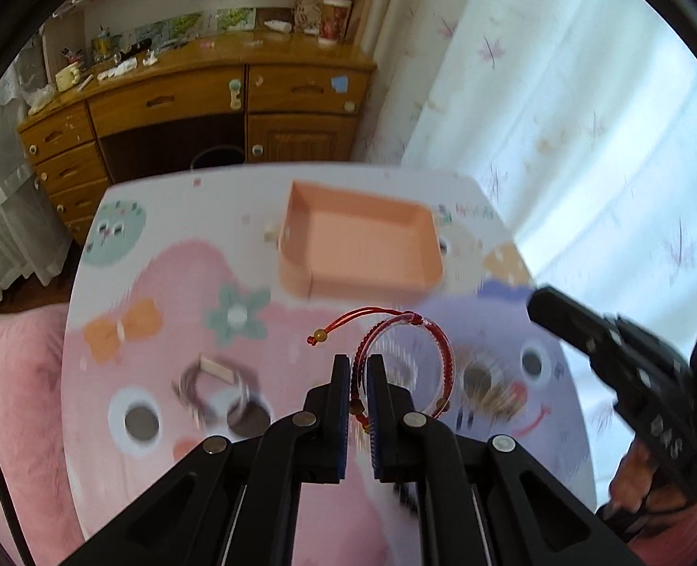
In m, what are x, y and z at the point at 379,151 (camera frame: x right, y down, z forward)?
(0.082, -0.353, 0.714)

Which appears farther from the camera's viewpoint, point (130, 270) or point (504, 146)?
point (504, 146)

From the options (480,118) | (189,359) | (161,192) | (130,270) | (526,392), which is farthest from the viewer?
(480,118)

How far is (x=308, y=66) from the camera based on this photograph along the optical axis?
1.940 feet

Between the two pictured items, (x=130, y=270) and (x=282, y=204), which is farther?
(x=282, y=204)

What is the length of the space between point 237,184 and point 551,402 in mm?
533

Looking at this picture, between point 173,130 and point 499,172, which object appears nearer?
point 499,172

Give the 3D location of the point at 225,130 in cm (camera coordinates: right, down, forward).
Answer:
(-37.8, -47.2, 73.9)

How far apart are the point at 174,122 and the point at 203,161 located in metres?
0.302

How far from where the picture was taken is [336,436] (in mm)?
75

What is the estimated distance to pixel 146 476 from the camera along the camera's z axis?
0.172 meters

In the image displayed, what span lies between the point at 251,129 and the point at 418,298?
0.719 m

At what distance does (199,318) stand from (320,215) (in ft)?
0.647

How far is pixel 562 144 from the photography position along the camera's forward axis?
289mm

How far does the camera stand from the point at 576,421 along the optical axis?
0.933 ft

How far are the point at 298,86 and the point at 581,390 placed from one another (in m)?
0.909

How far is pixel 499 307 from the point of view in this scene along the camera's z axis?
35.4 centimetres

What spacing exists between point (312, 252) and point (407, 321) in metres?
0.214

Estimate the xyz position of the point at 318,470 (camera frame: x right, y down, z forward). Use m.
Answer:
(-0.008, 0.051, 0.066)

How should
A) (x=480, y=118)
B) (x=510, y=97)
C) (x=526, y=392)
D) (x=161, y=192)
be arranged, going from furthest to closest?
(x=480, y=118) > (x=510, y=97) > (x=161, y=192) > (x=526, y=392)

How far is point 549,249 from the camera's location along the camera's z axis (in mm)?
363

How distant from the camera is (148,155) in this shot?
33.73 inches

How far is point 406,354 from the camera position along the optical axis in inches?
11.57
